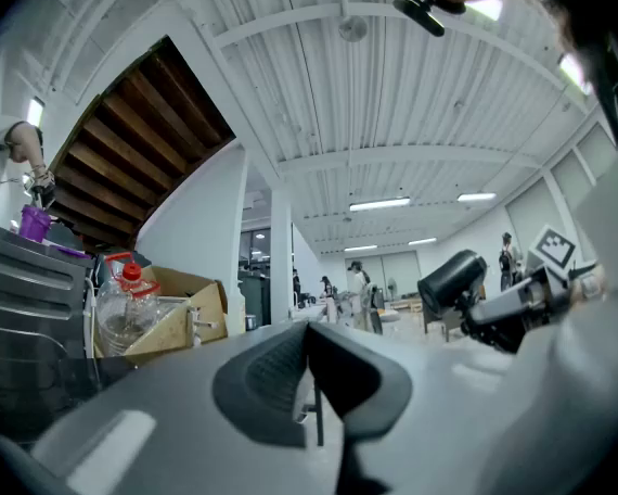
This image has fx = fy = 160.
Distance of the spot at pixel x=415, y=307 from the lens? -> 14.7 ft
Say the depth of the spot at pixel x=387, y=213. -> 12.8 ft
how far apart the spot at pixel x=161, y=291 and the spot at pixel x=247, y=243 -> 19.3 ft
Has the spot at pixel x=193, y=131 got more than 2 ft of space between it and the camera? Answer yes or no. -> yes
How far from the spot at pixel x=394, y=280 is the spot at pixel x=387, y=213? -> 8.8 ft
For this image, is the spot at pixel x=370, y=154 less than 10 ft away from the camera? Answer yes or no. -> yes
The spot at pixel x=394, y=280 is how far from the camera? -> 17.6 ft
